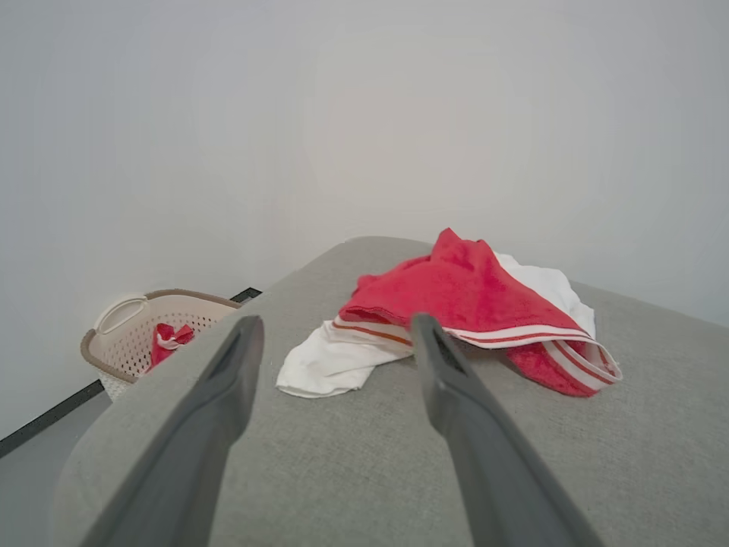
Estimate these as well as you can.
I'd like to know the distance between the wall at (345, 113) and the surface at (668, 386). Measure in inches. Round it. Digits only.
24
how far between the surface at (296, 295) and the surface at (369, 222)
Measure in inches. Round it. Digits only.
17
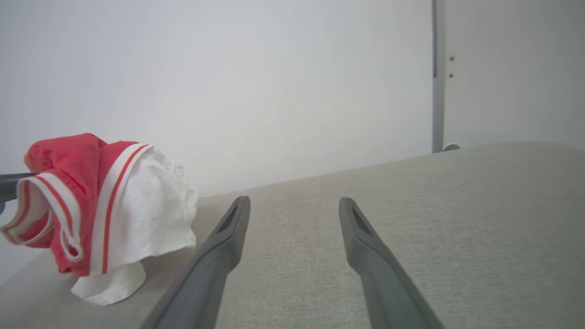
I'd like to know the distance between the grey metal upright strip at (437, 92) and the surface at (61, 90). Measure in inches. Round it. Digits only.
36
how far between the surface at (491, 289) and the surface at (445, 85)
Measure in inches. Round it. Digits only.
18
